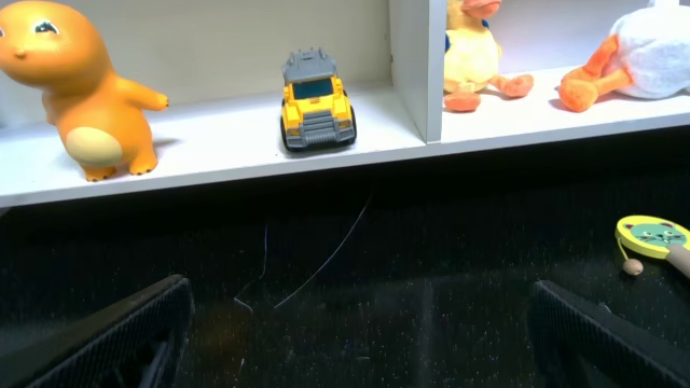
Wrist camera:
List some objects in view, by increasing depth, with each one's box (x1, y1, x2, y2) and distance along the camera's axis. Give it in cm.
- orange dinosaur figurine: [0, 1, 168, 182], 24.2 cm
- yellow toy truck: [280, 48, 357, 152], 28.0 cm
- white plush toy: [560, 0, 690, 112], 28.1 cm
- yellow rattle drum: [616, 216, 690, 278], 29.2 cm
- white shelf: [441, 68, 690, 154], 29.5 cm
- yellow duck plush toy: [444, 0, 534, 112], 32.4 cm
- white shelf: [0, 86, 428, 208], 34.4 cm

